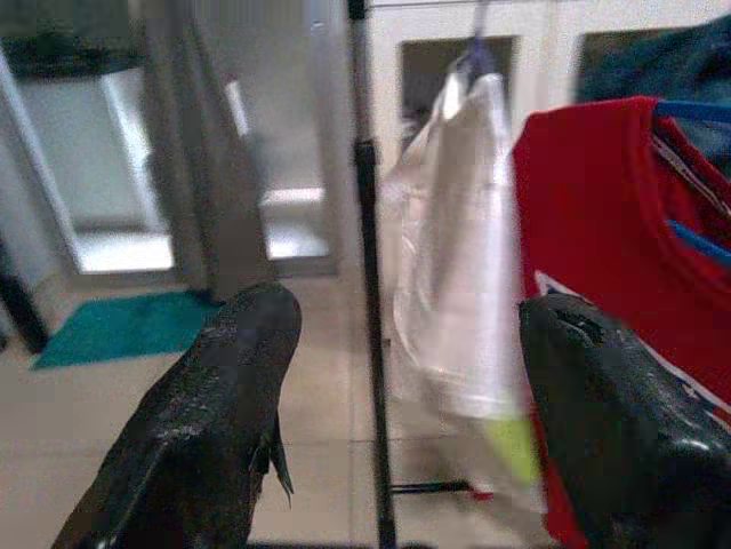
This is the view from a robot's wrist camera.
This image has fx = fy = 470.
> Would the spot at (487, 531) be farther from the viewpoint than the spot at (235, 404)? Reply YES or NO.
YES.
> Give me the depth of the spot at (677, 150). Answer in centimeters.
29.8 centimetres.
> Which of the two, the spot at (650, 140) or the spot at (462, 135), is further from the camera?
The spot at (462, 135).
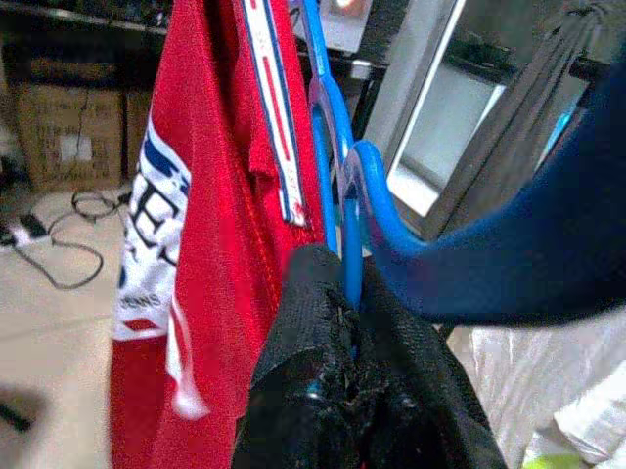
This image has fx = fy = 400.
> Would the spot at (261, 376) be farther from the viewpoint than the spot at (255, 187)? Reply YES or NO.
NO.
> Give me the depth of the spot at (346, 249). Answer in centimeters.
8.1 centimetres.
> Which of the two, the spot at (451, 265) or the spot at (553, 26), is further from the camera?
The spot at (553, 26).
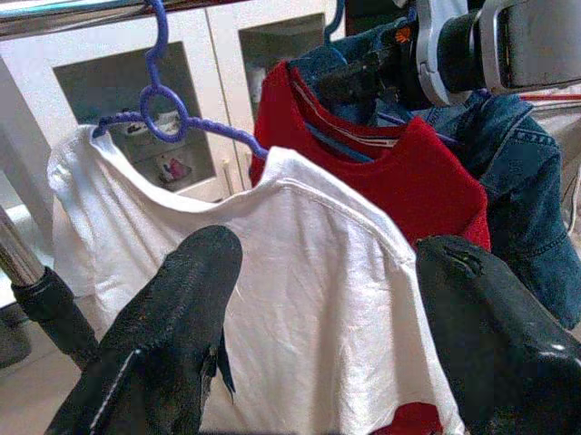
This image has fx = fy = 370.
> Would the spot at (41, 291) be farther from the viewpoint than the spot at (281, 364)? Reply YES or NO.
NO.
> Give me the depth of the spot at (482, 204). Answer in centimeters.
26.8 centimetres.
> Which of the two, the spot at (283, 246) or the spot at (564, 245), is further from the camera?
The spot at (564, 245).
